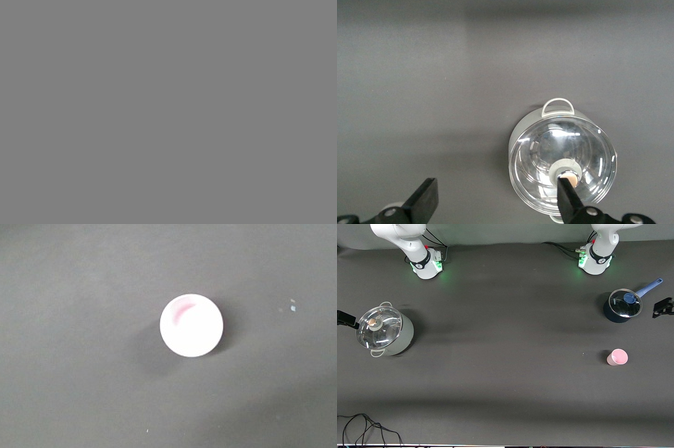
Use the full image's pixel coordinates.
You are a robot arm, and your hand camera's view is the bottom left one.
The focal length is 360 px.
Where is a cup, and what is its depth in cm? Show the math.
Pixel: (191, 325)
Edge pixels: (159, 325), (223, 325)
Size in pixels = 223 - 159 = 64 px
Physical size ≈ 8.1 cm
Depth = focal length × physical size / size in pixels = 360 × 8.1 / 64 = 45.6 cm
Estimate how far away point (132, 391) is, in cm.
53.9
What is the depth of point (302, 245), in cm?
50.2
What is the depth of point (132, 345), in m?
0.524
